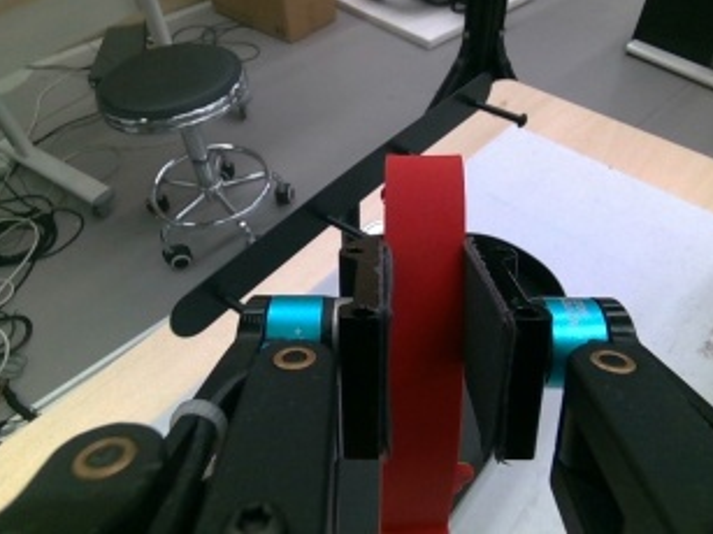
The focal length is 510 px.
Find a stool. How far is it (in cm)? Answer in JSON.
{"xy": [177, 87], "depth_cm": 103.0}
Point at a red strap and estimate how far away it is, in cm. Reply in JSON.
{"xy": [433, 333], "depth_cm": 10.0}
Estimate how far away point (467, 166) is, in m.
0.565
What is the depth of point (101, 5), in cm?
156.1
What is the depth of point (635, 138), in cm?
61.8
